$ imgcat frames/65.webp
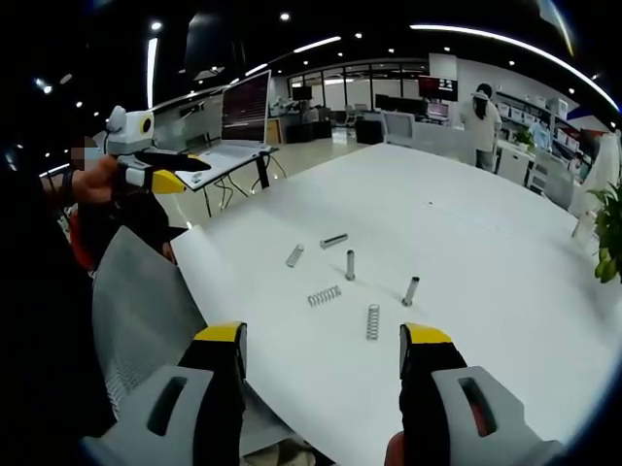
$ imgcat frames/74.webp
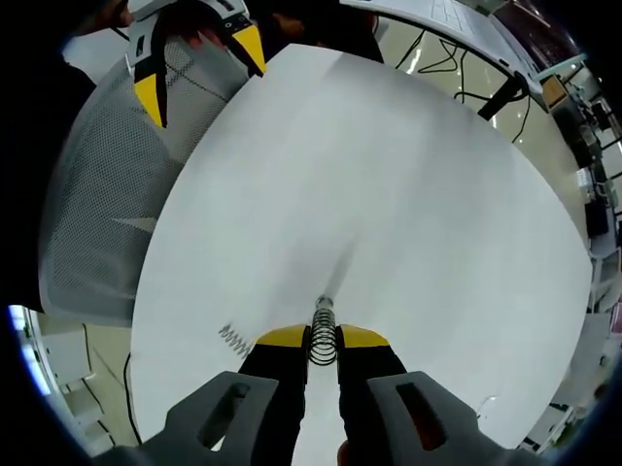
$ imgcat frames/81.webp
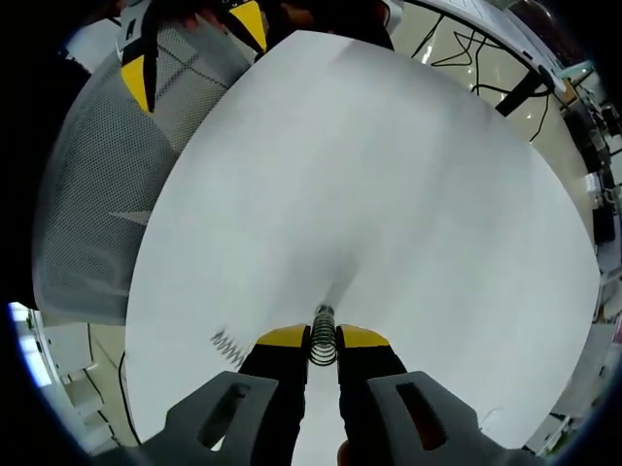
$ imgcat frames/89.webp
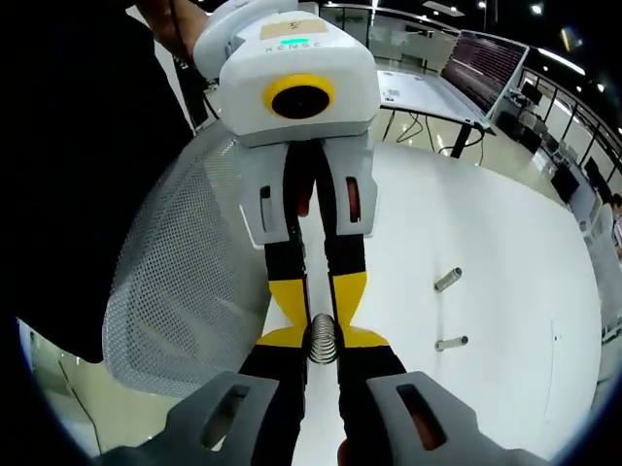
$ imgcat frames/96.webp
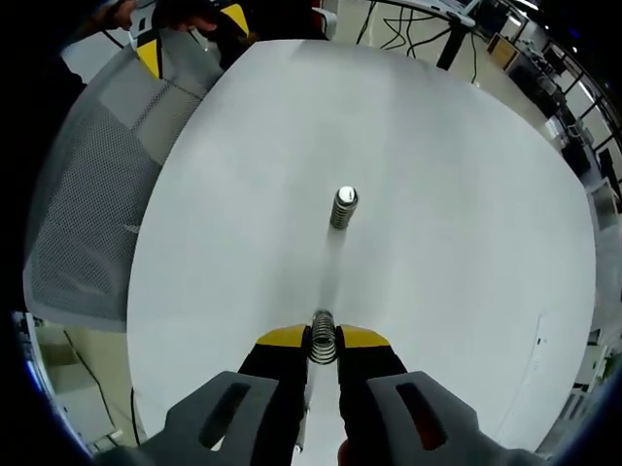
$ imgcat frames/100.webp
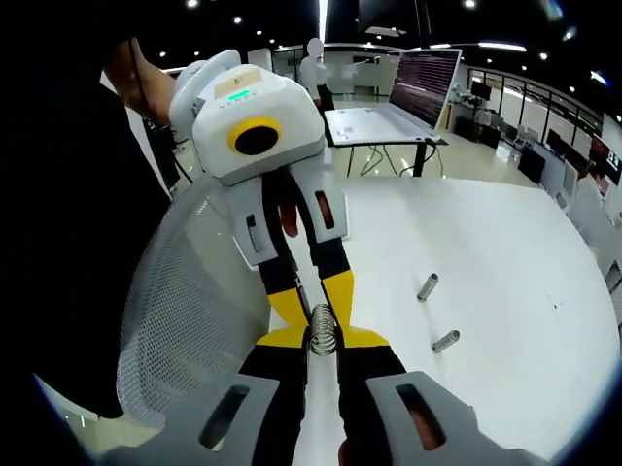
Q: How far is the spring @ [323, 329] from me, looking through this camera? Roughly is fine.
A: Approximately 118 millimeters.
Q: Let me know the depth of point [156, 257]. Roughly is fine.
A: It's roughly 187 millimeters from the lens.
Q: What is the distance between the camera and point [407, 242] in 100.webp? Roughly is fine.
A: I'd estimate 368 millimeters.
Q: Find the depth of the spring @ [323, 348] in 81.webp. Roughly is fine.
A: That's 104 millimeters.
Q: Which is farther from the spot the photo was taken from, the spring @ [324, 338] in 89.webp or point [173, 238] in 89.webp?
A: Point [173, 238] in 89.webp is farther.
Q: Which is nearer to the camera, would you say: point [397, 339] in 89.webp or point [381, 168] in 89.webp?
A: Point [397, 339] in 89.webp, by the look of it.
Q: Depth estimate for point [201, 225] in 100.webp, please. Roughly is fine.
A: 276 millimeters, roughly.
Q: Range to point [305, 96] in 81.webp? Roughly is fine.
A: I'd estimate 197 millimeters.
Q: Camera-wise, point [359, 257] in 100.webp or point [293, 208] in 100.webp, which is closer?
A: Point [293, 208] in 100.webp.
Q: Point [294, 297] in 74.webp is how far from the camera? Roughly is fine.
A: I'd estimate 197 millimeters.
